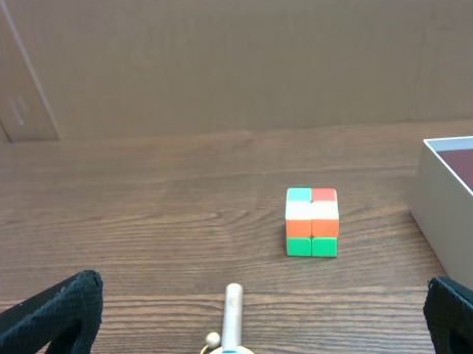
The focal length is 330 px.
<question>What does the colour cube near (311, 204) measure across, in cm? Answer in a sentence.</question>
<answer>Width-wise, the colour cube near (311, 204) comes in at 4.8 cm.</answer>
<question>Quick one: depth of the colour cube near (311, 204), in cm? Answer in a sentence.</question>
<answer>The range from the camera to the colour cube near (311, 204) is 32.0 cm.</answer>
